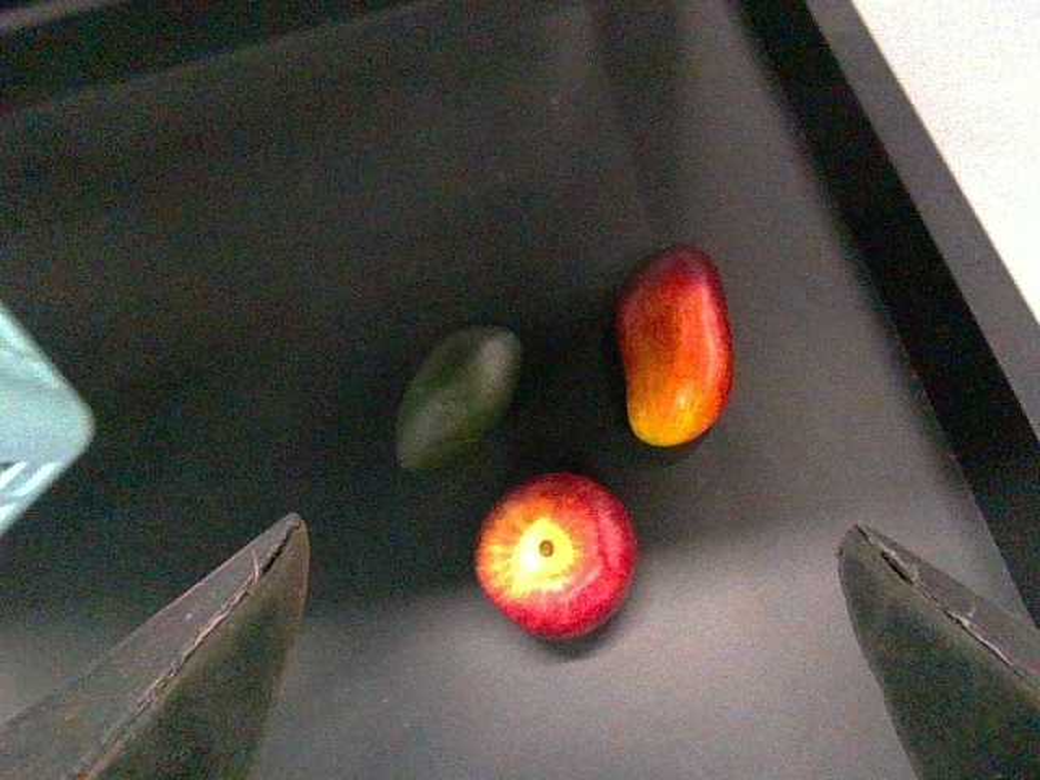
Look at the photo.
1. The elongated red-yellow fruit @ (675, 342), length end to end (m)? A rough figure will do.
0.11 metres
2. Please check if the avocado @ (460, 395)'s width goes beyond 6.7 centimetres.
No
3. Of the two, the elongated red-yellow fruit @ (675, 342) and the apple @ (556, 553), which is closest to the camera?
The apple
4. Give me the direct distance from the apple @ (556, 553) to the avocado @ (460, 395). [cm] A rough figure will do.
11 centimetres
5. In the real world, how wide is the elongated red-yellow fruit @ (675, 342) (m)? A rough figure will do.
0.06 metres
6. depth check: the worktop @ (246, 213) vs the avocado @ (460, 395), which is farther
The worktop
